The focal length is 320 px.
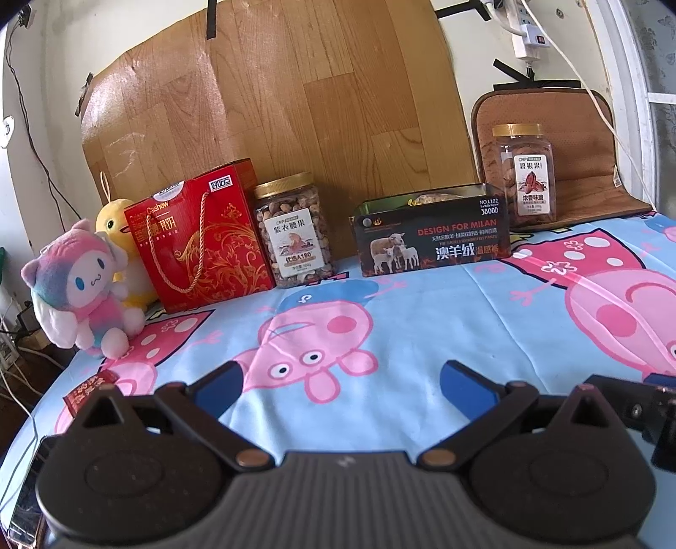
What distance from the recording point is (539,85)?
0.417 m

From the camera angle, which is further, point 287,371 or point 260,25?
point 260,25

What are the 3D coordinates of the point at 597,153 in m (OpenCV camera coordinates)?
(0.530, -0.287, 0.453)

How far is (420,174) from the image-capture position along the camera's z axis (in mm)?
518

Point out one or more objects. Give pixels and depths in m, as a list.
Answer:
- yellow plush [114, 219]: 0.409 m
- pink plush [85, 291]: 0.315 m
- red cashew gift box [199, 236]: 0.416 m
- brown cushion [583, 147]: 0.450 m
- gold lid [284, 185]: 0.397 m
- open black box [431, 232]: 0.368 m

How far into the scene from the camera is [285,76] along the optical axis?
1.419ft

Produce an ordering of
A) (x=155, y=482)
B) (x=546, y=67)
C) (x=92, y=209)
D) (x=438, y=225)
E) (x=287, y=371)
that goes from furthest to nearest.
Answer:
(x=92, y=209) → (x=546, y=67) → (x=438, y=225) → (x=287, y=371) → (x=155, y=482)

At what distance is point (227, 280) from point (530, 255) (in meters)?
0.422

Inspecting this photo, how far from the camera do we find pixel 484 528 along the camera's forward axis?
1.45 inches

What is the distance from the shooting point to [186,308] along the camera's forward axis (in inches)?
18.29

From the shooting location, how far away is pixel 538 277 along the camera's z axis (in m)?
0.294

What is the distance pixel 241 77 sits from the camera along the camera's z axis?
430mm

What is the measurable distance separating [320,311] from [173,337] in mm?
212

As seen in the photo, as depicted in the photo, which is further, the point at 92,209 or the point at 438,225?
the point at 92,209

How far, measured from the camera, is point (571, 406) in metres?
0.066

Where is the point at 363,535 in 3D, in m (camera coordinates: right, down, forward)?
(0.003, 0.039, 0.038)

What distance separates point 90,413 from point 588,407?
0.143m

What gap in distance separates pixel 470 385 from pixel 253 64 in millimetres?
562
